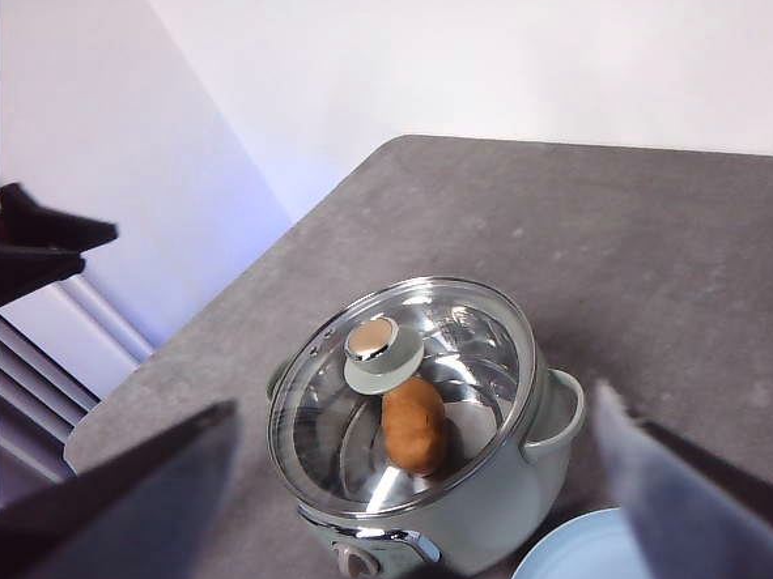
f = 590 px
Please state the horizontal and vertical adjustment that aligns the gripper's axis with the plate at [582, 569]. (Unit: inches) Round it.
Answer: right 5, down 11
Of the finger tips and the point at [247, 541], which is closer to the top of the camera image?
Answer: the finger tips
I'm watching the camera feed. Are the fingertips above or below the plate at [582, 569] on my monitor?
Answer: above
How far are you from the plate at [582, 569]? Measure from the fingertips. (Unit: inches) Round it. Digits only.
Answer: 16
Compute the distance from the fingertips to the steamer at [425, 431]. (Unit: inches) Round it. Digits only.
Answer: 15
